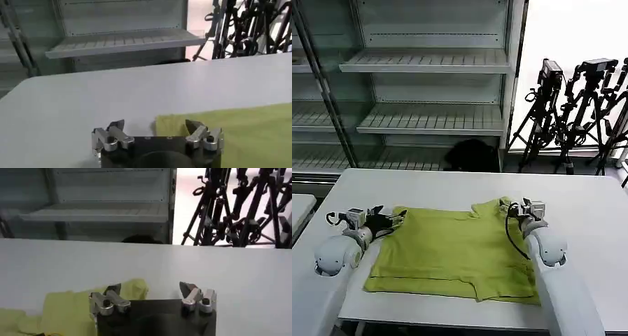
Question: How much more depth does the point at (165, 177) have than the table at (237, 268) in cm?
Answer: approximately 73.2 cm

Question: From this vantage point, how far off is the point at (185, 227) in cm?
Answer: approximately 121.2 cm

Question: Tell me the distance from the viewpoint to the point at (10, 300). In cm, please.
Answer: approximately 21.5 cm

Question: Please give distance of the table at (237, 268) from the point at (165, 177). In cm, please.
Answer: approximately 91.8 cm

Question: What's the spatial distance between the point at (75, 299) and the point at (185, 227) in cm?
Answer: approximately 112.0 cm

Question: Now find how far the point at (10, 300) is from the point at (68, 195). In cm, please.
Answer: approximately 113.8 cm

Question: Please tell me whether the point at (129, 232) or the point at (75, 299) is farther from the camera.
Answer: the point at (129, 232)

